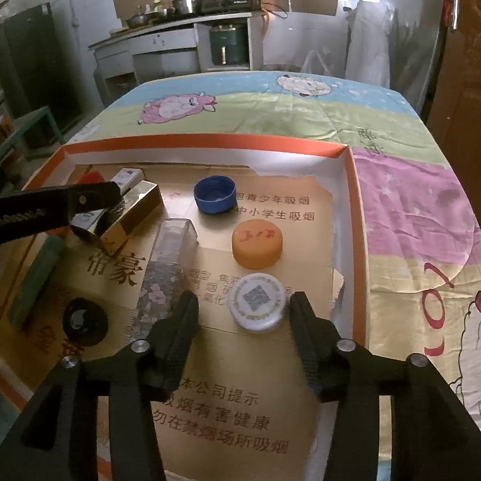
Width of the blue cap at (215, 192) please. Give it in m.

0.029 metres

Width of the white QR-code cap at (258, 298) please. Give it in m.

0.029 metres

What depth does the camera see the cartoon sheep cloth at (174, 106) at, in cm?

31.5 centimetres

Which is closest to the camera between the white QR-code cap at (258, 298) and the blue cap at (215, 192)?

the white QR-code cap

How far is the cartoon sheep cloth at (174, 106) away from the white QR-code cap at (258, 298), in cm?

30.9 centimetres

